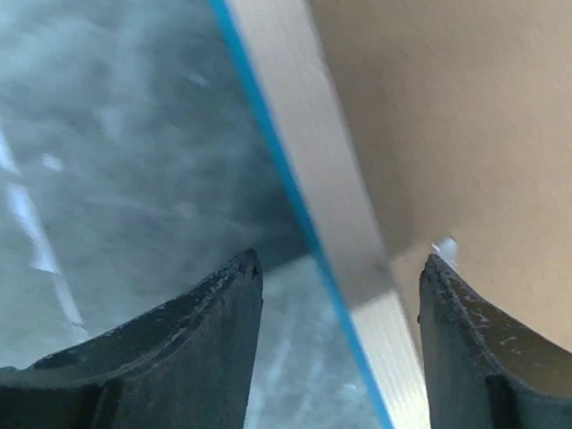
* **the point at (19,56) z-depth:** 116 millimeters
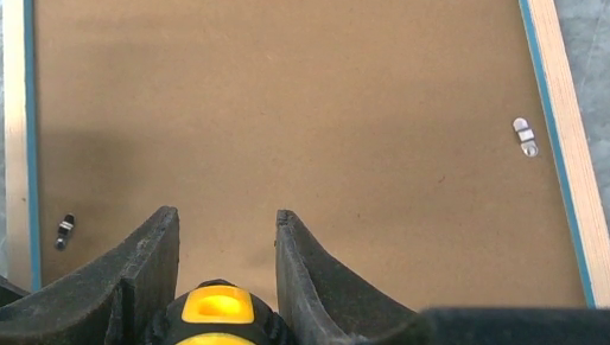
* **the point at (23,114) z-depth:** 315 millimeters
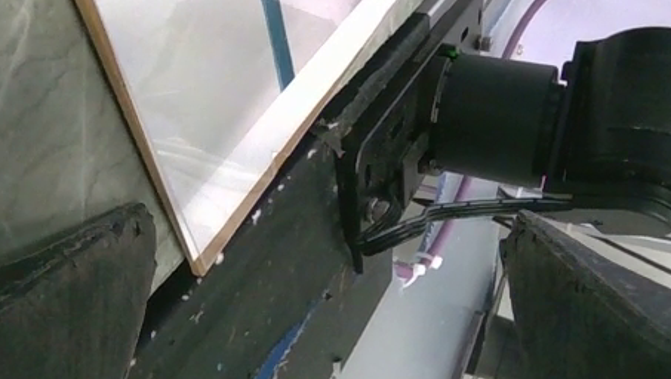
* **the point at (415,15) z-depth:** 318 millimeters
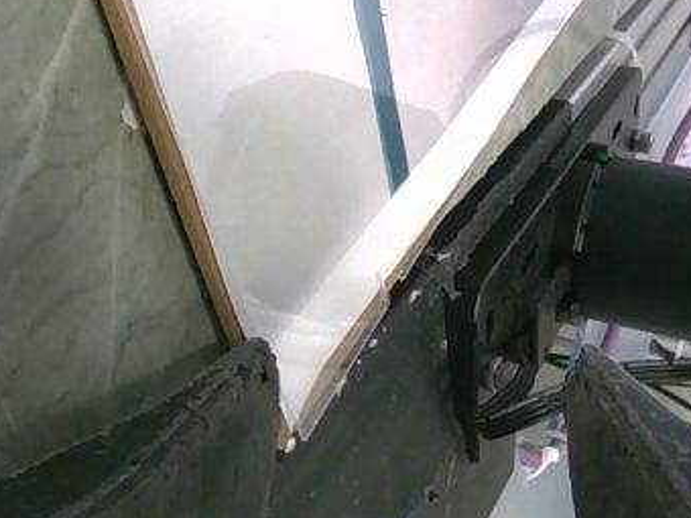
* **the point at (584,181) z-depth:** 300 millimeters
